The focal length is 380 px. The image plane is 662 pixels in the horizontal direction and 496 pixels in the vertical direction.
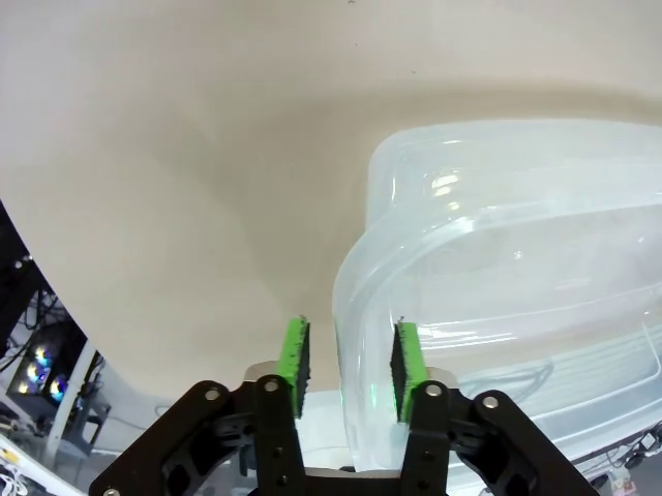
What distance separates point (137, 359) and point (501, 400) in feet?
0.894

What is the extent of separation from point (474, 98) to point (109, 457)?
12.306 ft

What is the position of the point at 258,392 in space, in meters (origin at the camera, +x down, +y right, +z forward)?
(0.041, -0.022, 0.105)

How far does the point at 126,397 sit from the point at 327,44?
240.0cm

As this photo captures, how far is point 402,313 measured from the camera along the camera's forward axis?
0.773 feet

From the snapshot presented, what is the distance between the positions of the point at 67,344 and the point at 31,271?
0.482 meters

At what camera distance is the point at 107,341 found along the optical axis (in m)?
0.256

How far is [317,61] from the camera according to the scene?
143mm

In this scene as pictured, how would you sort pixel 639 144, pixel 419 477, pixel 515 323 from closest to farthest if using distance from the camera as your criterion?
pixel 419 477
pixel 639 144
pixel 515 323

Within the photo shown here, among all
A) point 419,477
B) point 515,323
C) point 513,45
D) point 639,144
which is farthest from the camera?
point 515,323

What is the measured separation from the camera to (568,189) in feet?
0.592

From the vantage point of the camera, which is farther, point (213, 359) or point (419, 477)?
point (213, 359)

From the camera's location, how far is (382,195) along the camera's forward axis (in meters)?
0.184

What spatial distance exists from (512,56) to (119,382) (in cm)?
230.7

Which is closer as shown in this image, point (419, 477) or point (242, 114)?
point (419, 477)

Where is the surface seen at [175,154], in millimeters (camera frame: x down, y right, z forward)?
(-48, -75, 167)

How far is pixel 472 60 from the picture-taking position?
0.142 meters

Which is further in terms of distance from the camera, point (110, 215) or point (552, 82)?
point (110, 215)

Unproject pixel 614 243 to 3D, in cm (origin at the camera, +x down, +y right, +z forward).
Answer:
(-0.7, 19.4, 20.4)

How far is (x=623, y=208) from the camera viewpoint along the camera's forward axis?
187 mm

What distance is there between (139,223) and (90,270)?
0.061 m

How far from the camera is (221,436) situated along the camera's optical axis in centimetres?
9.9

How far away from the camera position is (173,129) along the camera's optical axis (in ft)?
0.523
